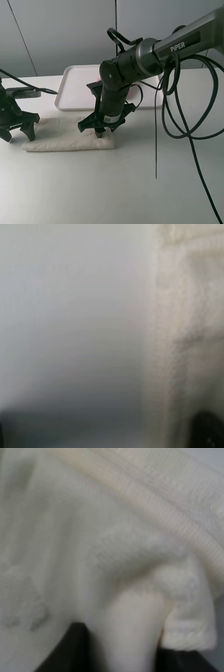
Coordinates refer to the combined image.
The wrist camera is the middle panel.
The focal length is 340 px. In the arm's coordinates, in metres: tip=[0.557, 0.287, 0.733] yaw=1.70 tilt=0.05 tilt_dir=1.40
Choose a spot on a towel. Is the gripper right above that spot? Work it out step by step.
Towel: pixel (205, 320)
Going straight down, the gripper lands at: (92, 423)
Error right in the picture ≈ 0.034 m
Error up in the picture ≈ 0.042 m
Picture right, in the arm's axes = (cos(yaw), sin(yaw)) = (cos(1.70), sin(1.70)) = (-0.129, 0.992)
Picture up, in the arm's axes = (-sin(yaw), cos(yaw)) = (-0.992, -0.129)
Move = error right * picture right + error up * picture up = 0.034 * (-0.129, 0.992) + 0.042 * (-0.992, -0.129) = (-0.046, 0.028) m
New position = tip + move = (0.557, 0.287) + (-0.046, 0.028) = (0.511, 0.315) m
Distance to move = sqrt((-0.046)^2 + 0.028^2) = 0.054 m
Lined up (within 0.02 m)? 0.054 >= 0.02, so no
